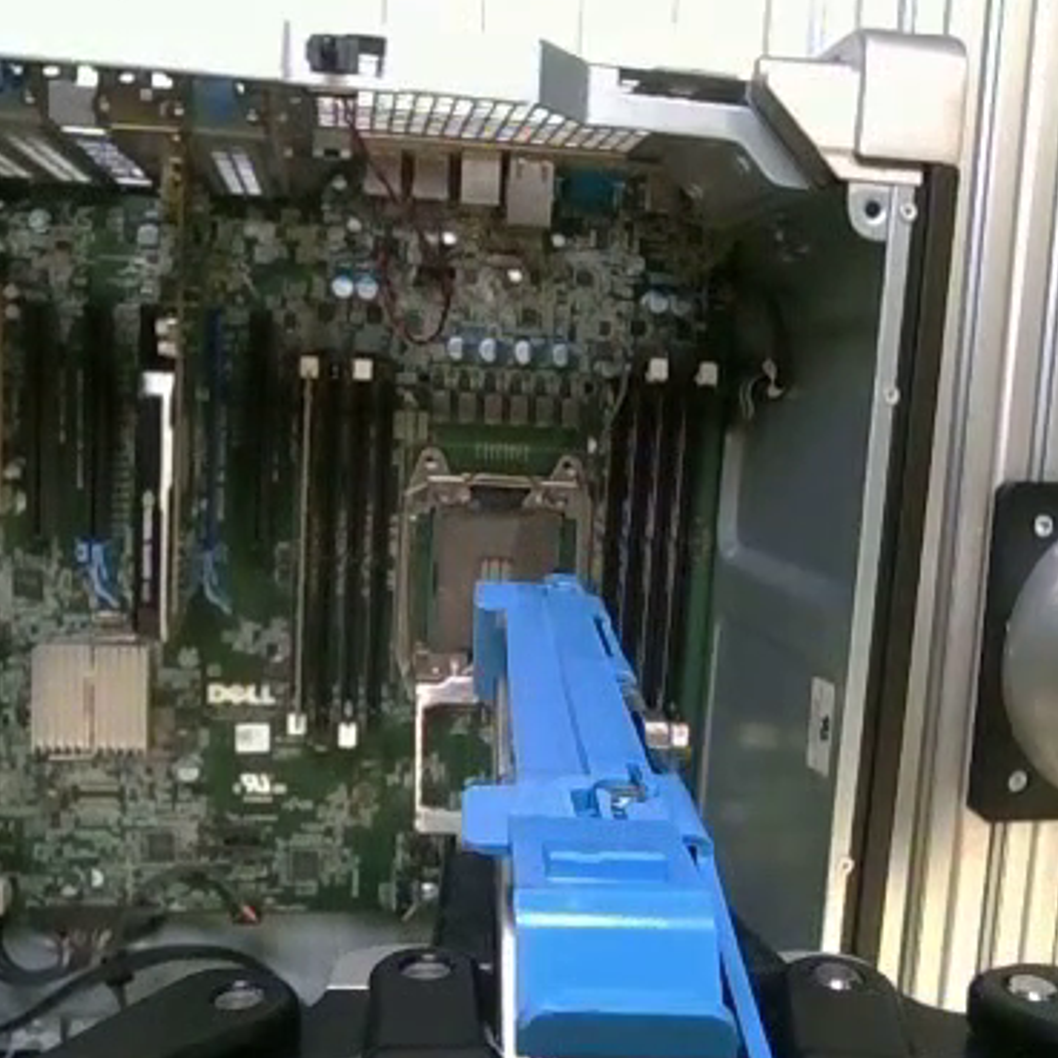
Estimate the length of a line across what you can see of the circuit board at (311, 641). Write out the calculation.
True size ≈ 28.4 cm
Endpoints: (302, 205), (317, 908)
Size in pixels = √((317 - 302)² + (908 - 205)²) = 703 px
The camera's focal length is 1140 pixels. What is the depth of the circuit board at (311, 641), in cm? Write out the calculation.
Depth = focal length · true size / size in pixels = 1140 · 28.4 / 703 = 46.1 cm
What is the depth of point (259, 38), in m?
0.280
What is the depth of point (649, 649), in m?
0.473
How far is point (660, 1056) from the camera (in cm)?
10.2
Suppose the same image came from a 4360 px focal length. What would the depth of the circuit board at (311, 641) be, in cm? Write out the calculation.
Depth = focal length · true size / size in pixels = 4360 · 28.4 / 703 = 176.1 cm
